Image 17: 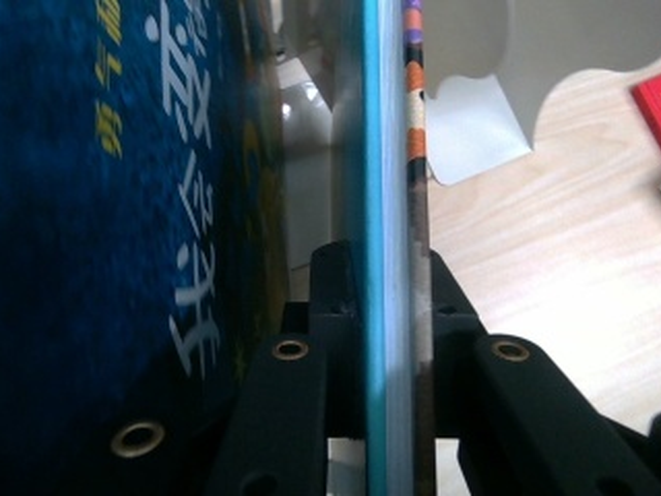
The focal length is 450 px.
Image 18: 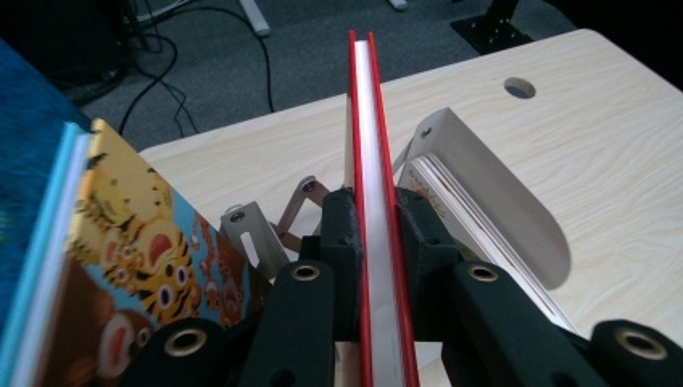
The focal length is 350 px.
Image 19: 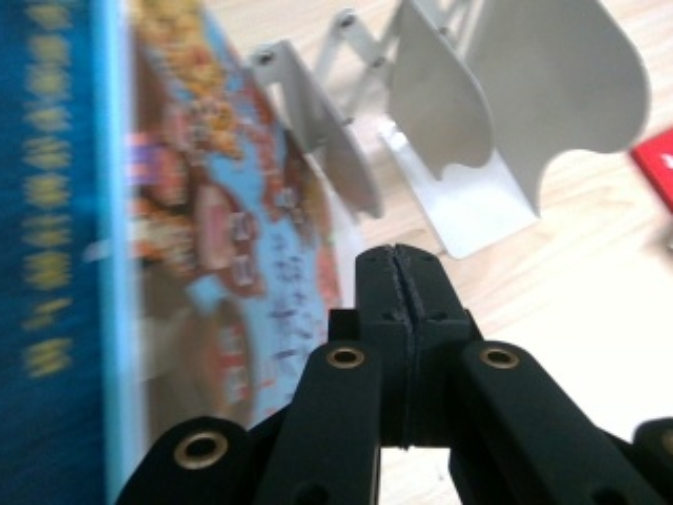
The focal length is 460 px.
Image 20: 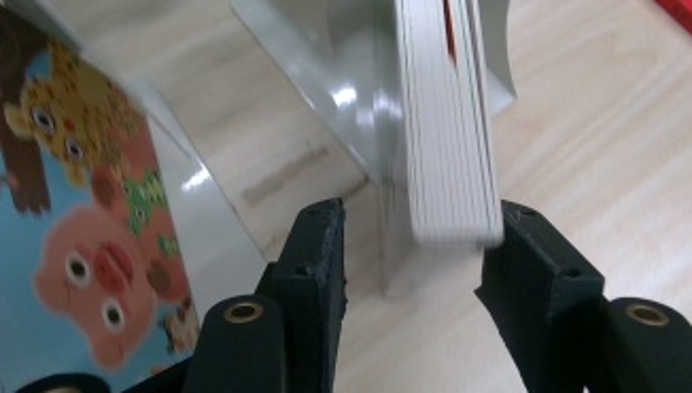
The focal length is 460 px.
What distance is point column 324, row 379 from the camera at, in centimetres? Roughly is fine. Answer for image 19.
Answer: 7
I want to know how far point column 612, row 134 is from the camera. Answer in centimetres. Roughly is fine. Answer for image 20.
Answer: 22
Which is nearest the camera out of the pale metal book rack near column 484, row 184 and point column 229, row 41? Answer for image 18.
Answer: pale metal book rack near column 484, row 184
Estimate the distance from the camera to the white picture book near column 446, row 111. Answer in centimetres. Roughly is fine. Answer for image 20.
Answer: 8
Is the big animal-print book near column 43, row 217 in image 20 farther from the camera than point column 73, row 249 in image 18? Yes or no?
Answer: yes
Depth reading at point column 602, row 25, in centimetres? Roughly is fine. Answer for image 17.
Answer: 25
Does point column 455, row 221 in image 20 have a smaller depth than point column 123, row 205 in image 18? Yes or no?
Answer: yes
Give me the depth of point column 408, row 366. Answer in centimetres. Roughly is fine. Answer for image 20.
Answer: 19
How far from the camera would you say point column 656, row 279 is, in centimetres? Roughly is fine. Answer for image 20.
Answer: 20
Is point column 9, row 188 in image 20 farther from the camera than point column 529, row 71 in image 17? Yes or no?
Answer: no
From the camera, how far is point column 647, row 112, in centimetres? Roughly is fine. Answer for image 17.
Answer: 37
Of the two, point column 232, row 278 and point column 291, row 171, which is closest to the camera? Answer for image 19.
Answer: point column 232, row 278
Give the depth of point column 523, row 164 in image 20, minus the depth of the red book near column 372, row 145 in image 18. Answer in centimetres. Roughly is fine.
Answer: 10
